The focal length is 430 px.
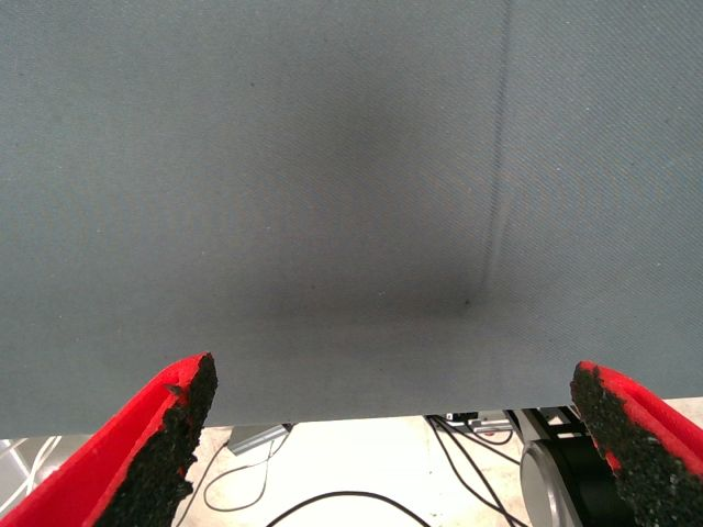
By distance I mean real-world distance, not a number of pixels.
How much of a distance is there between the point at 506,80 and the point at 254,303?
0.128 m

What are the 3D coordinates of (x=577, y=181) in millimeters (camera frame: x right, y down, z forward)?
(82, -33, 160)

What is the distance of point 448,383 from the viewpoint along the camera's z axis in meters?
0.204

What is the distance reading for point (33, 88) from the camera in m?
0.141

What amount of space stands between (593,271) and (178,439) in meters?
0.168

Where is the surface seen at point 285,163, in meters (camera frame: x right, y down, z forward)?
(-0.027, -0.038, 0.155)

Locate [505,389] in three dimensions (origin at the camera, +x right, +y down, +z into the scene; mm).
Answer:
(71, 58, 206)

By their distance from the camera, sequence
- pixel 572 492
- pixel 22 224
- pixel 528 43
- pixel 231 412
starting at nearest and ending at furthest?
1. pixel 528 43
2. pixel 22 224
3. pixel 231 412
4. pixel 572 492

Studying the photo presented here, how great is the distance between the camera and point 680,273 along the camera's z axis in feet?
0.586

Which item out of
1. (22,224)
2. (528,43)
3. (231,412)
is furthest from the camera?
(231,412)

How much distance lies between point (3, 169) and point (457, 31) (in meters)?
0.166

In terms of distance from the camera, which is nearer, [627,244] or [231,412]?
[627,244]

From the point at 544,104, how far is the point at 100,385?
0.222m

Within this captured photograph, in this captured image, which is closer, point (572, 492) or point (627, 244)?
point (627, 244)

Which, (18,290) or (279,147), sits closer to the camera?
(279,147)

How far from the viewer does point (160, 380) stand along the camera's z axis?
3.25 inches

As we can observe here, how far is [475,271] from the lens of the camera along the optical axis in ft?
0.580

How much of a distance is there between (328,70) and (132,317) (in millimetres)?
130

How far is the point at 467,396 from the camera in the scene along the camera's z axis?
0.208 m

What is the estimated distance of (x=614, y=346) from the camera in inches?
7.71

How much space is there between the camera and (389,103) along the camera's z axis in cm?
14.6

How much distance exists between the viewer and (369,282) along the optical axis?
0.178m
